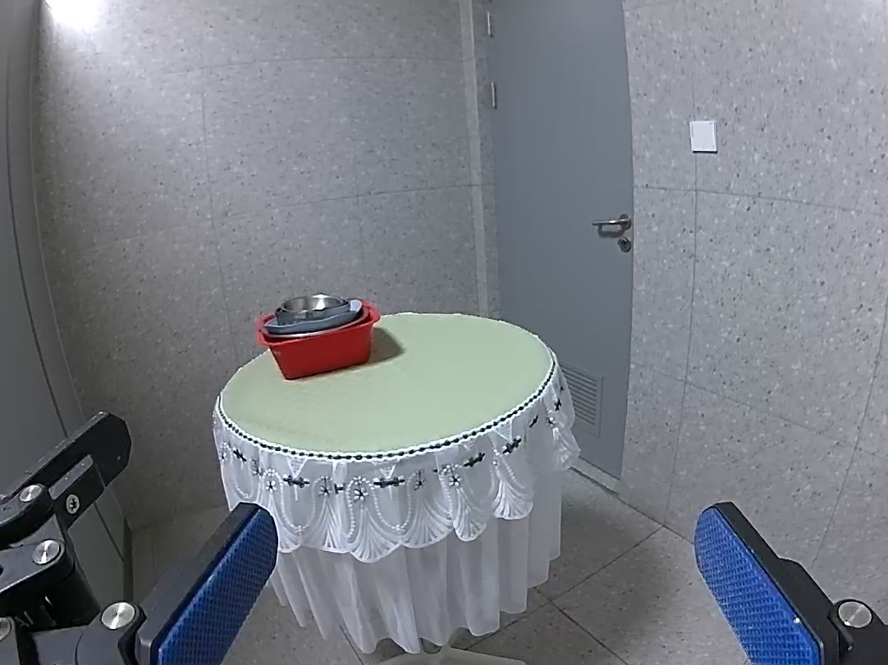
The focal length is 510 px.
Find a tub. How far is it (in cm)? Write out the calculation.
Location: (322, 347)
Endpoints: (261, 345), (376, 321)
Apparent size = sqrt((376 - 261)^2 + (345 - 321)^2) = 117 px
Actual size ≈ 20.0 cm
Depth = focal length * actual size / apparent size = 510 * 20.0 / 117 = 87.2 cm
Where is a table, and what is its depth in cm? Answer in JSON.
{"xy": [412, 388], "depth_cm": 74.6}
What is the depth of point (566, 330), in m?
1.98
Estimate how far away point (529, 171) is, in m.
1.94
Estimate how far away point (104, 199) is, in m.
1.48
